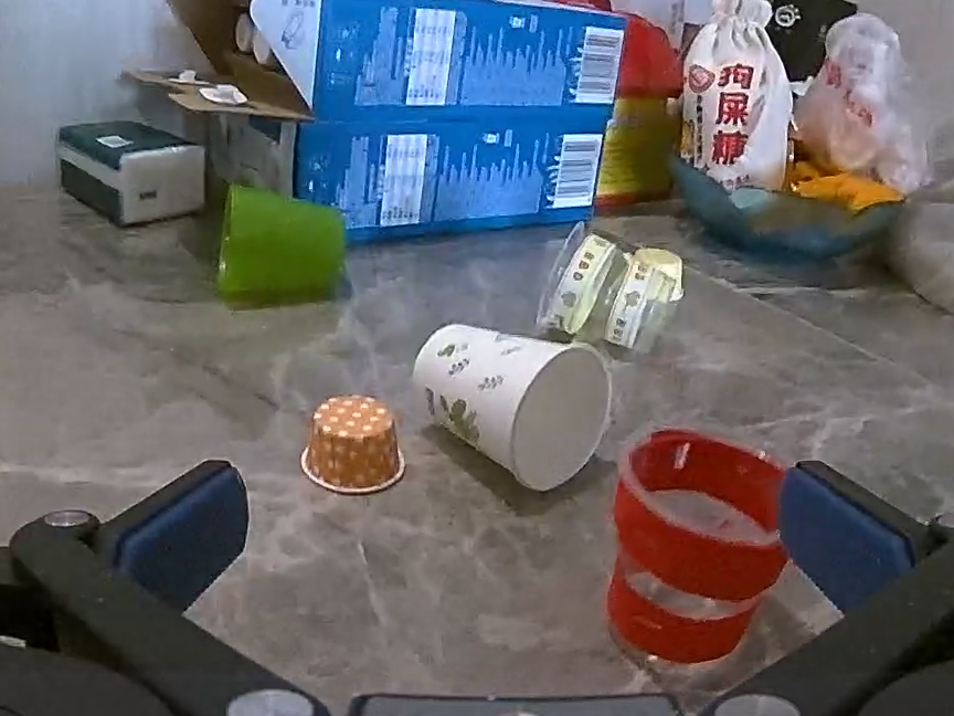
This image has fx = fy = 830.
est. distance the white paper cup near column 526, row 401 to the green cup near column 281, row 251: 25 cm.
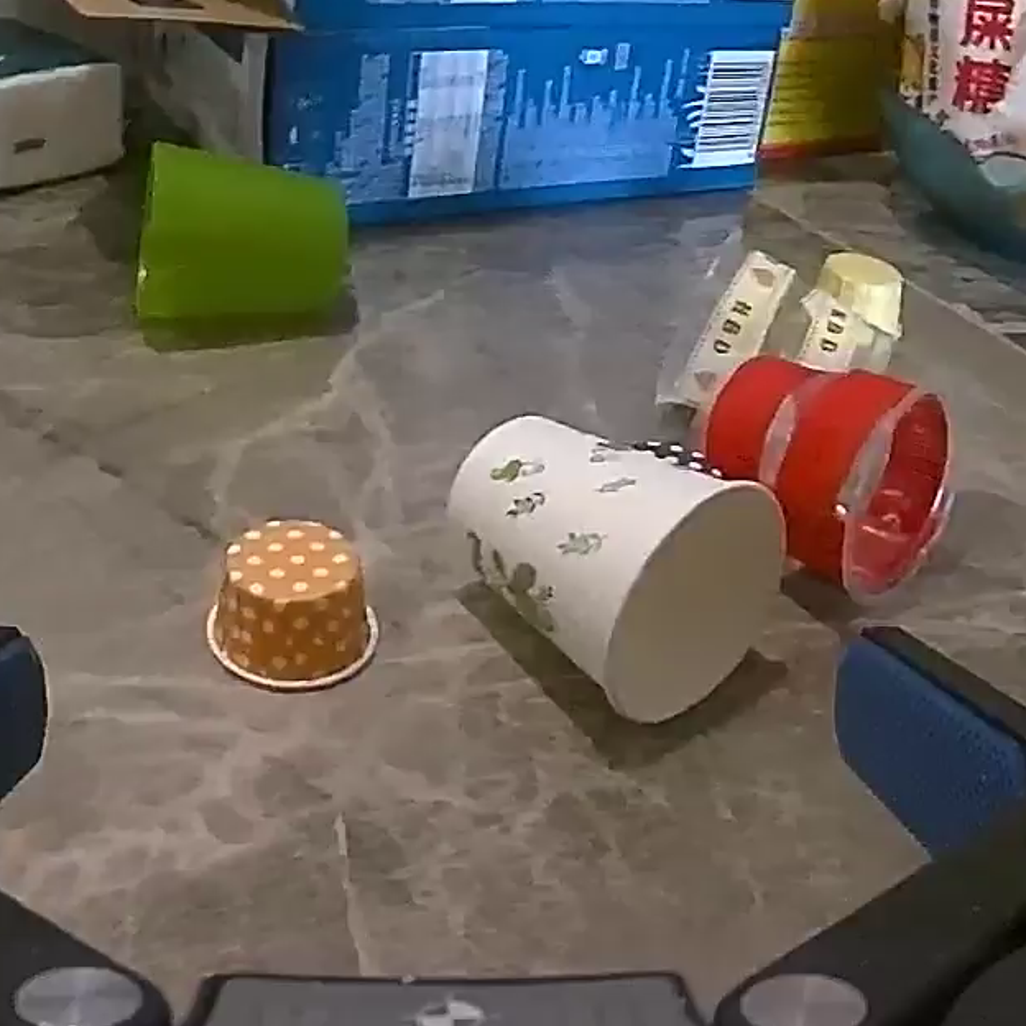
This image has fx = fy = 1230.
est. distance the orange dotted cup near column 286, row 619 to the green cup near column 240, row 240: 20 cm.
